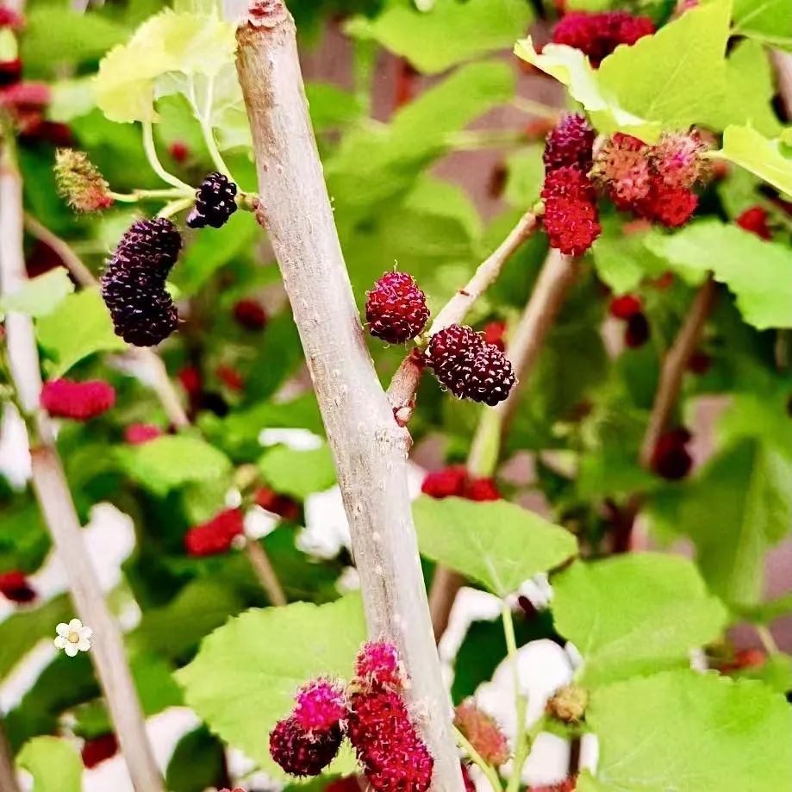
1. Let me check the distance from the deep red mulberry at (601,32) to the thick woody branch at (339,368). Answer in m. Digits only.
0.136
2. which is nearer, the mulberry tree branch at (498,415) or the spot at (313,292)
spot at (313,292)
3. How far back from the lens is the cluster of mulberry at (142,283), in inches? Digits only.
10.4
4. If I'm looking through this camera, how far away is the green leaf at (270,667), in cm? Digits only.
31.1
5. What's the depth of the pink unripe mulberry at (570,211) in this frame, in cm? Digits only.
28.2
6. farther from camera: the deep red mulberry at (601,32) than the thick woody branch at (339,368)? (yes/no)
yes
